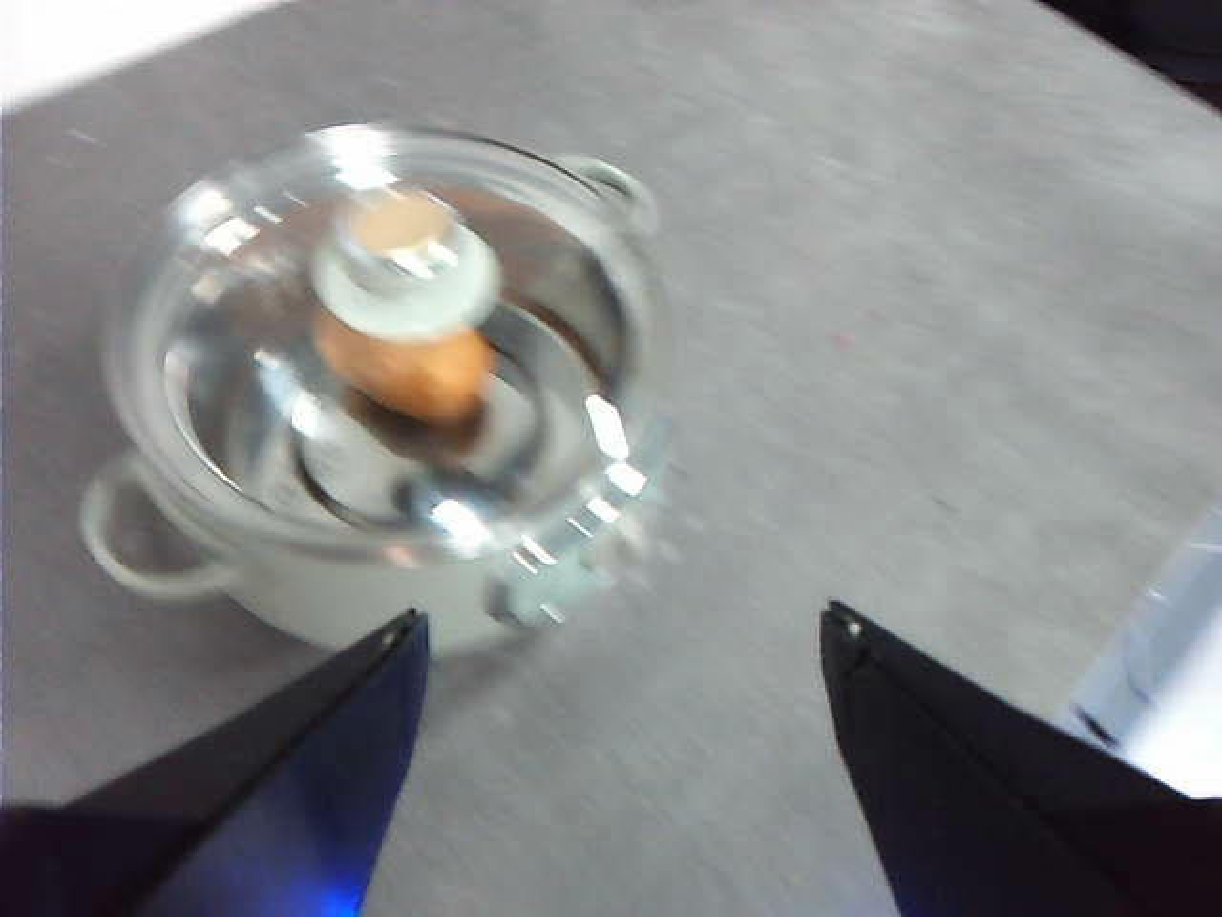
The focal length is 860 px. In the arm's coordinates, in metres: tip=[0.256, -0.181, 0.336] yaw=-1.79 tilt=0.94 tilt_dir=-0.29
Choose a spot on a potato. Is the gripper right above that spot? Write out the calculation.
Potato: pixel (403, 369)
Spot straight below the gripper: (565, 904)
Gap right in the image ≈ -0.089 m
Gap up in the image ≈ 0.222 m
Image right, in the arm's axes = (cos(yaw), sin(yaw)) = (cos(-1.79), sin(-1.79)) = (-0.217, -0.976)
Image up, in the arm's axes = (-sin(yaw), cos(yaw)) = (0.976, -0.217)
Move = gap right · image right + gap up · image up = -0.089 · (-0.217, -0.976) + 0.222 · (0.976, -0.217) = (0.236, 0.039) m
Goal = tip + move = (0.256, -0.181) + (0.236, 0.039) = (0.492, -0.142) m
Distance to move = √(0.236² + 0.039²) = 0.239 m
Lined up (within 0.02 m)? 0.239 ≥ 0.02, so no
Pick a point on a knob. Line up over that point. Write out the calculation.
Knob: pixel (405, 268)
Spot straight below the gripper: (565, 904)
Gap right in the image ≈ -0.076 m
Gap up in the image ≈ 0.206 m
Image right, in the arm's axes = (cos(yaw), sin(yaw)) = (cos(-1.79), sin(-1.79)) = (-0.217, -0.976)
Image up, in the arm's axes = (-sin(yaw), cos(yaw)) = (0.976, -0.217)
Move = gap right · image right + gap up · image up = -0.076 · (-0.217, -0.976) + 0.206 · (0.976, -0.217) = (0.218, 0.029) m
Goal = tip + move = (0.256, -0.181) + (0.218, 0.029) = (0.474, -0.152) m
Distance to move = √(0.218² + 0.029²) = 0.220 m
Already lined up (within 0.02 m)? 0.220 ≥ 0.02, so no
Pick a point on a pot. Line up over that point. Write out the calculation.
Pot: pixel (365, 583)
Spot straight below the gripper: (565, 904)
Gap right in the image ≈ -0.091 m
Gap up in the image ≈ 0.108 m
Image right, in the arm's axes = (cos(yaw), sin(yaw)) = (cos(-1.79), sin(-1.79)) = (-0.217, -0.976)
Image up, in the arm's axes = (-sin(yaw), cos(yaw)) = (0.976, -0.217)
Move = gap right · image right + gap up · image up = -0.091 · (-0.217, -0.976) + 0.108 · (0.976, -0.217) = (0.125, 0.065) m
Goal = tip + move = (0.256, -0.181) + (0.125, 0.065) = (0.381, -0.116) m
Distance to move = √(0.125² + 0.065²) = 0.141 m
Already lined up (within 0.02 m)? 0.141 ≥ 0.02, so no
